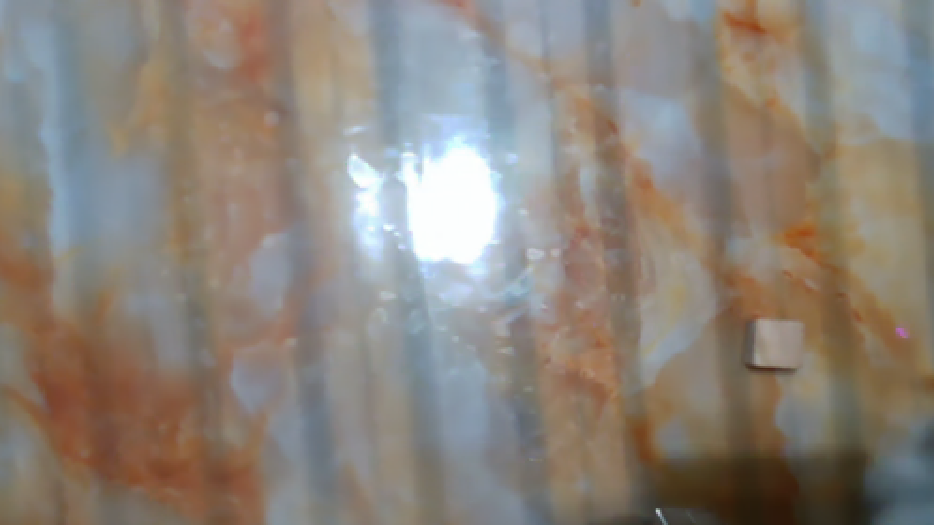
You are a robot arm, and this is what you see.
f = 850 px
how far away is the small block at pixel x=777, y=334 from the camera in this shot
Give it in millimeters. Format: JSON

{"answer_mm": 345}

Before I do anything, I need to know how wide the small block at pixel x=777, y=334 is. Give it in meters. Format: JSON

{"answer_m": 0.022}

